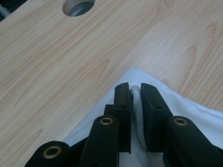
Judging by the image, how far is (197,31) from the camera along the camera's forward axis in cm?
16.2

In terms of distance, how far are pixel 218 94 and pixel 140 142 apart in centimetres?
9.1

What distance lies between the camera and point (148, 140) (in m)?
0.076

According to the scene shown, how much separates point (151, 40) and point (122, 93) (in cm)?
10.1

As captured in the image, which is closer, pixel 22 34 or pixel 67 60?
pixel 67 60

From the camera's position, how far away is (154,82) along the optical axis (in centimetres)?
14.8

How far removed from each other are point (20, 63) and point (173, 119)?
0.199 m

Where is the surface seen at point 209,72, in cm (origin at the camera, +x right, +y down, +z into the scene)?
(9.2, -1.0, 14.1)

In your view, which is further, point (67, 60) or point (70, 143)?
point (67, 60)

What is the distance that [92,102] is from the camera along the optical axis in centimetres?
15.7

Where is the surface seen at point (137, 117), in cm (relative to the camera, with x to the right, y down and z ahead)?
(1.5, 2.0, 9.2)

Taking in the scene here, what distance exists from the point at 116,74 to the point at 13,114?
12.0 centimetres

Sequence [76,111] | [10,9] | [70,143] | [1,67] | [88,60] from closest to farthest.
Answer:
[70,143] < [76,111] < [88,60] < [1,67] < [10,9]

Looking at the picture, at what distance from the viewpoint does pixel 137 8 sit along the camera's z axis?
19.5 centimetres

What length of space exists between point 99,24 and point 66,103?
106 mm

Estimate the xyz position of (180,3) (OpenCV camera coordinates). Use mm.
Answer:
(83, -96, 183)

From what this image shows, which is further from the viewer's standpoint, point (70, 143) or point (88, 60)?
point (88, 60)

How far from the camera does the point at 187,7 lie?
17.8 cm

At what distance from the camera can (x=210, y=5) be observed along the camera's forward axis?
17.2 centimetres

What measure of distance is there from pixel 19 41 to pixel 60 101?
12.0 centimetres

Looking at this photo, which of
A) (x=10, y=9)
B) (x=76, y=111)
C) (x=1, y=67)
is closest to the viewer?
(x=76, y=111)

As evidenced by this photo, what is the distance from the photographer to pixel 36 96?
17.5 centimetres

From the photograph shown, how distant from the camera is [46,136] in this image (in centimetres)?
15.4
